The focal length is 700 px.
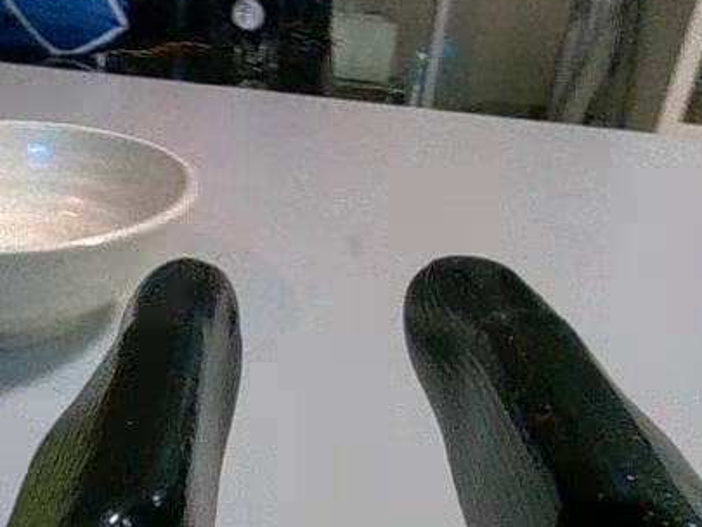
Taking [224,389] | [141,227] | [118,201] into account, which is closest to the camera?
[224,389]

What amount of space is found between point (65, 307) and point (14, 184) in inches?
4.60

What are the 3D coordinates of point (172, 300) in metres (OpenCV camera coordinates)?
(-0.023, 0.005, 0.089)

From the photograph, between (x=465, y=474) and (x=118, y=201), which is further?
(x=118, y=201)

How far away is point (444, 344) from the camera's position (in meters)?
0.093

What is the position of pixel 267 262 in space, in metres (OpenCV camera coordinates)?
(-0.044, -0.001, 0.369)

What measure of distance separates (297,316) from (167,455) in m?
0.259

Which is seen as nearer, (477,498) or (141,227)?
(477,498)

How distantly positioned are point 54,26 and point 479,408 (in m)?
0.957

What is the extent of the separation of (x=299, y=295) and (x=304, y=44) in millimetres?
917

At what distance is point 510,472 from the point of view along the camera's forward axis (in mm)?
73

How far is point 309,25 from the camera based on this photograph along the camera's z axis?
47.65 inches

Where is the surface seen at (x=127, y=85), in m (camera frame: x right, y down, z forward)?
(-0.244, -0.194, 0.742)

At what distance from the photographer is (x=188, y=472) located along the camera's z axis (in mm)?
63

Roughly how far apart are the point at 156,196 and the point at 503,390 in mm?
252

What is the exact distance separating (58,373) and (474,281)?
0.681ft

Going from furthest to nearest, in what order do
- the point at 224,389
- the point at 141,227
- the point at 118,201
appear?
the point at 118,201 → the point at 141,227 → the point at 224,389

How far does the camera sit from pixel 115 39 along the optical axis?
3.016ft

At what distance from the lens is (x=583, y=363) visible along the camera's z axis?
0.076 metres

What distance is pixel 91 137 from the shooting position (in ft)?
1.084

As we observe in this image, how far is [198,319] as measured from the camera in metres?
0.085

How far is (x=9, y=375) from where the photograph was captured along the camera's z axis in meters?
0.252
